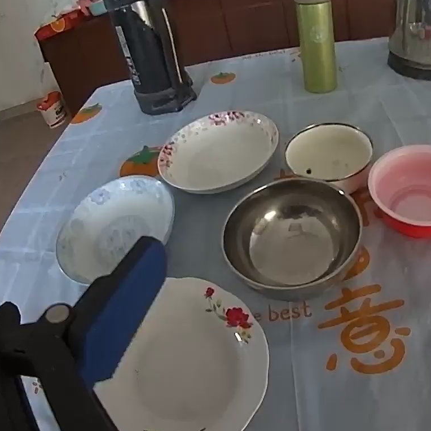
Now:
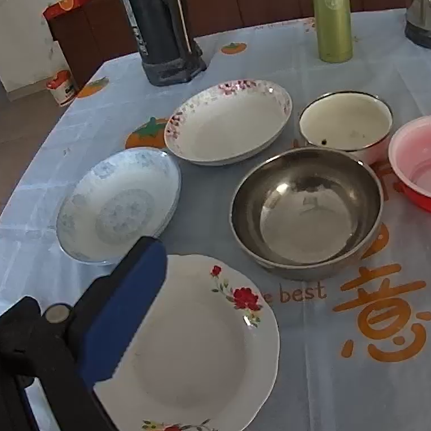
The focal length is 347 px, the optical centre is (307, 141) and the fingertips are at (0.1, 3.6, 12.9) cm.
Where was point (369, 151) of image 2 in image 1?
[350, 180]
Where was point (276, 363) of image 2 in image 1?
[266, 375]
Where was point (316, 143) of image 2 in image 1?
[301, 173]
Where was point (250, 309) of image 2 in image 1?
[241, 327]
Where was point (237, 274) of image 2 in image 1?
[229, 295]
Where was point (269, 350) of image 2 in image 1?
[259, 364]
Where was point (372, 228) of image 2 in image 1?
[352, 252]
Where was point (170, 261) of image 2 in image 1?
[167, 281]
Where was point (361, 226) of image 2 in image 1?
[342, 250]
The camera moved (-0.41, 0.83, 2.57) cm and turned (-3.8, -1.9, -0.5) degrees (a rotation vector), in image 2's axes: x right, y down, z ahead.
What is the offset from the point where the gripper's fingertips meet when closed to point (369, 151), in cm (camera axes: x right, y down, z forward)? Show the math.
Match in image 1: (350, 180)
Lens distortion: small
Corrected for the turn = (350, 180) rotated by (3.8, 1.9, 0.5) degrees = (361, 157)
Shift in x = 361 - 369 = -8 px, too small to triangulate
Estimated depth: about 34.4 cm
Right of the camera: about 6.3 cm
Down from the camera: about 1.0 cm
From the fingertips = (right, down, depth) - fingertips = (6.3, 1.0, 34.4) - (0.1, 3.6, 12.9) = (6.2, -2.6, 21.5) cm
Between the fingers? no
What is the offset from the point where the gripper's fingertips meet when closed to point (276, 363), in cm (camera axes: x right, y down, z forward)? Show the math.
Match in image 1: (266, 375)
Lens distortion: too large to triangulate
Estimated depth: about 20.9 cm
Right of the camera: about -2.2 cm
Down from the camera: about 15.7 cm
From the fingertips = (right, down, depth) - fingertips = (-2.2, 15.7, 20.9) - (0.1, 3.6, 12.9) = (-2.3, 12.1, 8.0) cm
Between the fingers? no
